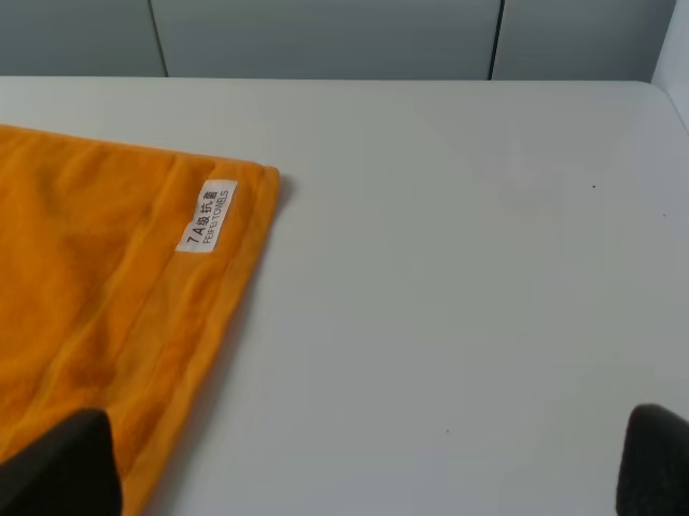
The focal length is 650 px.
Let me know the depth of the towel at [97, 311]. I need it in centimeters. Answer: About 44.0 cm
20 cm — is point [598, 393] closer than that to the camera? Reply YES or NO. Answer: NO
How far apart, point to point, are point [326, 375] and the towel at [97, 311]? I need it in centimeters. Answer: About 16.0 cm
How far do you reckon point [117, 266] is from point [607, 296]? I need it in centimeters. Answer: About 34.9 cm
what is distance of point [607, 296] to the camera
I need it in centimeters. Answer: About 46.8 cm
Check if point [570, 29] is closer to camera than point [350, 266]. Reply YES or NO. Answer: NO
